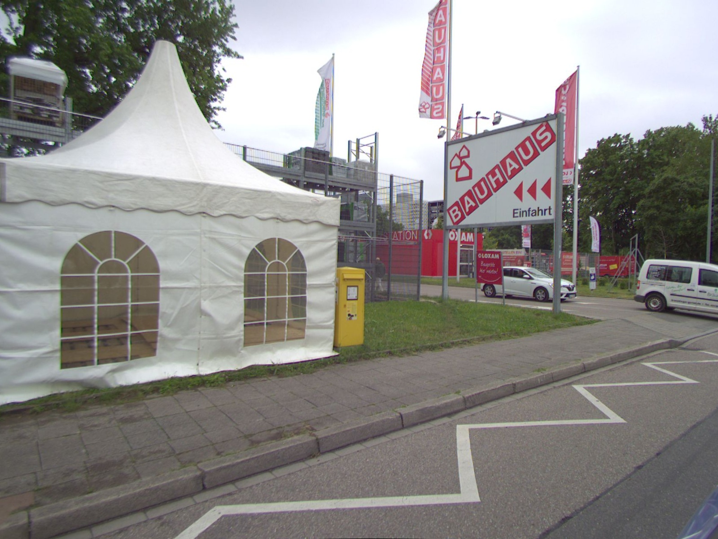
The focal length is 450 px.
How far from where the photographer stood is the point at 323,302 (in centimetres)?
675

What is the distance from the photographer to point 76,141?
6.27m

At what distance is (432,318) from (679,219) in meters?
45.5

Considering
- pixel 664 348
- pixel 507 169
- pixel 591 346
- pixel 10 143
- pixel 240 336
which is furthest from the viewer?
pixel 507 169

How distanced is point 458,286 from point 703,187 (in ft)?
105

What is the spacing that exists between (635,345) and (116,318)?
10.0 m

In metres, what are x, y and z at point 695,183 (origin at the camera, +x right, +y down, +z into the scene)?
(33.69, -8.28, 43.25)

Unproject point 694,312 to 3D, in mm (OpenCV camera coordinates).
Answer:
(11842, 1456, 15277)

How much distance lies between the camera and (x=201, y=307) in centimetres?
566

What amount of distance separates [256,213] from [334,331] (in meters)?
2.12

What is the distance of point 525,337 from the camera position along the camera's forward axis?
9.20 metres

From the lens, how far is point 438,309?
12.2m

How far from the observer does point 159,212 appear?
535 cm

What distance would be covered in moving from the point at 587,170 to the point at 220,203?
81.4 m

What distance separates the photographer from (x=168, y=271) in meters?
5.41

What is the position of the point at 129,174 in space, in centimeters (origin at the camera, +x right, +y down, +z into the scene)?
(-260, -104, 514)

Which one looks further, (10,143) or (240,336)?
(10,143)

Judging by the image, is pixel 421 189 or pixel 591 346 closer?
pixel 591 346

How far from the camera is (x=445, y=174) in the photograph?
15268mm

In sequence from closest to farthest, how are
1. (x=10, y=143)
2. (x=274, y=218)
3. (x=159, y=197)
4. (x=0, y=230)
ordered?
(x=0, y=230) < (x=159, y=197) < (x=274, y=218) < (x=10, y=143)

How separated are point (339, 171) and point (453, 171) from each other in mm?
4177

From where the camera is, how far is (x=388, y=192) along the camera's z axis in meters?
14.2

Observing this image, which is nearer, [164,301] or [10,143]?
[164,301]
